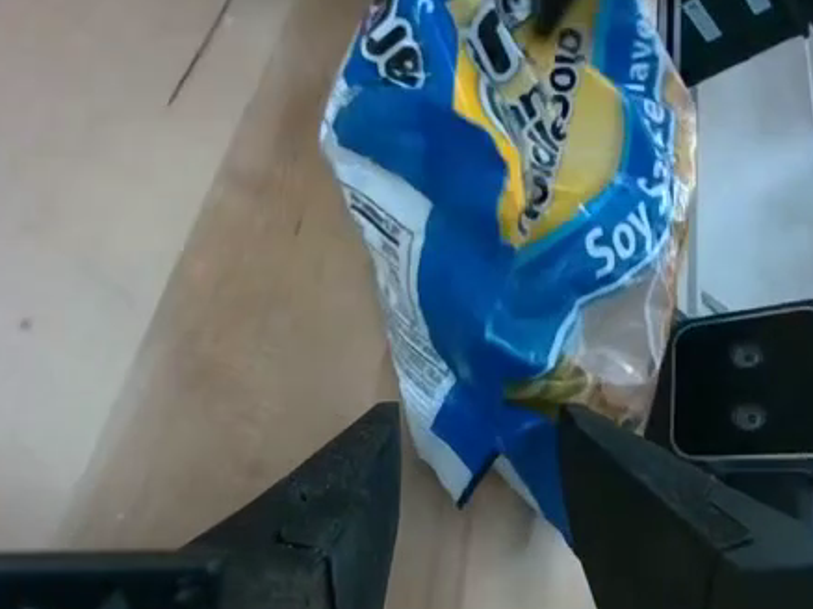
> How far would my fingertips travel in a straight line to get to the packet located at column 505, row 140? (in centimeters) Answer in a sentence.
The separation between the fingertips and the packet located at column 505, row 140 measures 5.1 cm.
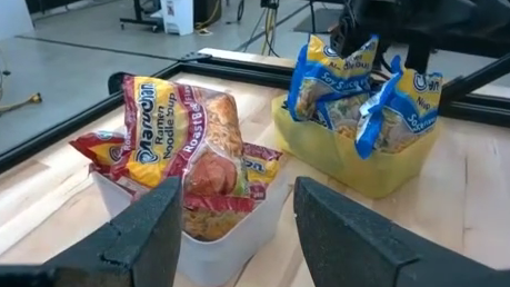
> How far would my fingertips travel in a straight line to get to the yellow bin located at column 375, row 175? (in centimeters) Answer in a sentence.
The separation between the fingertips and the yellow bin located at column 375, row 175 measures 34.3 cm.
